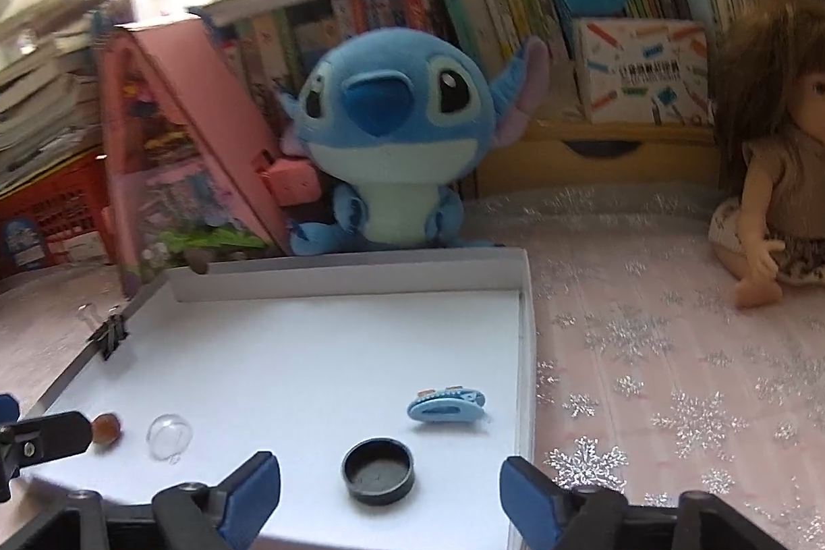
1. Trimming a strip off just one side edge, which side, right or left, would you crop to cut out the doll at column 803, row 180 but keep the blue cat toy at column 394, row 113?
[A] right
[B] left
A
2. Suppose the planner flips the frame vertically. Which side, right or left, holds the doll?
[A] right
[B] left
A
